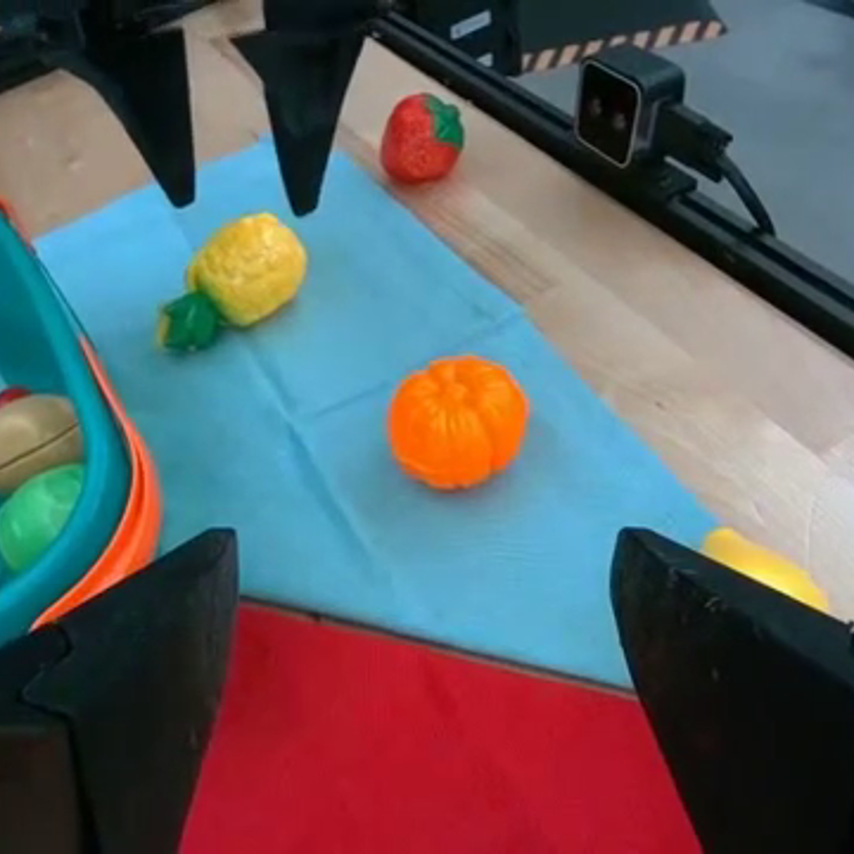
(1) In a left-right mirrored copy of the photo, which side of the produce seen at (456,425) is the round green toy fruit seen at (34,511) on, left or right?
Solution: Right
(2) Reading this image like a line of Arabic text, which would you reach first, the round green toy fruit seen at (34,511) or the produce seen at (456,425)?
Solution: The produce
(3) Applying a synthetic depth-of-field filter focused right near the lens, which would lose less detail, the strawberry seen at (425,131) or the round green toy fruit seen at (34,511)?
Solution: The round green toy fruit
